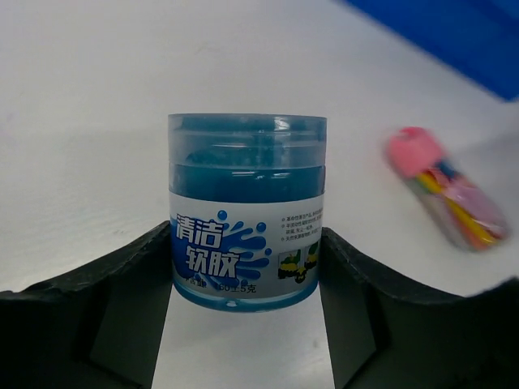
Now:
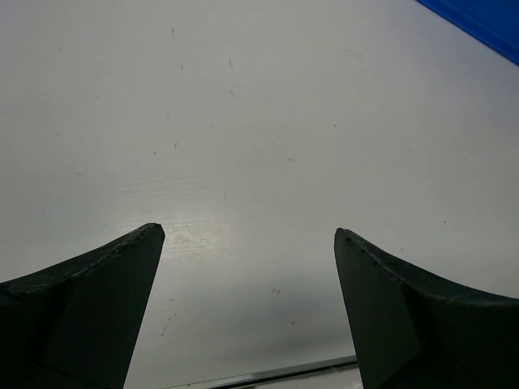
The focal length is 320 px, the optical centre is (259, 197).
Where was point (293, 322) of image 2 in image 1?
out of view
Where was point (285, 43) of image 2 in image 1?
[84, 61]
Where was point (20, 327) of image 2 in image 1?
on the gripper
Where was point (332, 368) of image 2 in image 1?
out of view
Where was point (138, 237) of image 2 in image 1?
on the gripper
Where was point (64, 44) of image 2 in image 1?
out of view
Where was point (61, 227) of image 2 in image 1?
out of view
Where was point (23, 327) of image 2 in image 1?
on the gripper
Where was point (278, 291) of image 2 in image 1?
out of view
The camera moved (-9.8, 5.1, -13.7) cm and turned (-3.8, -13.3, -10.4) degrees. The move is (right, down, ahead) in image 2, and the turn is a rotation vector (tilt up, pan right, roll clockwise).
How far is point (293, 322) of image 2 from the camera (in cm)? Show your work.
In image 1: out of view, so can't triangulate
Estimated depth ≈ 36.2 cm
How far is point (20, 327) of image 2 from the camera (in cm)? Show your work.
In image 1: it moves with the camera, so can't triangulate
Estimated depth ≈ 6.3 cm
